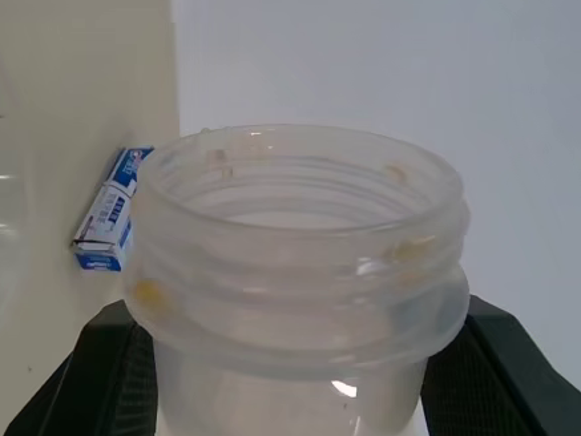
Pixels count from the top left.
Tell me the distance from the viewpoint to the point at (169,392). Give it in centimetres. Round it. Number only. 8
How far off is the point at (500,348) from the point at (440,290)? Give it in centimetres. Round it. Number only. 1
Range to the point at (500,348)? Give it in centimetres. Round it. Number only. 7
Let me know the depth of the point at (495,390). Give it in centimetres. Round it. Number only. 7
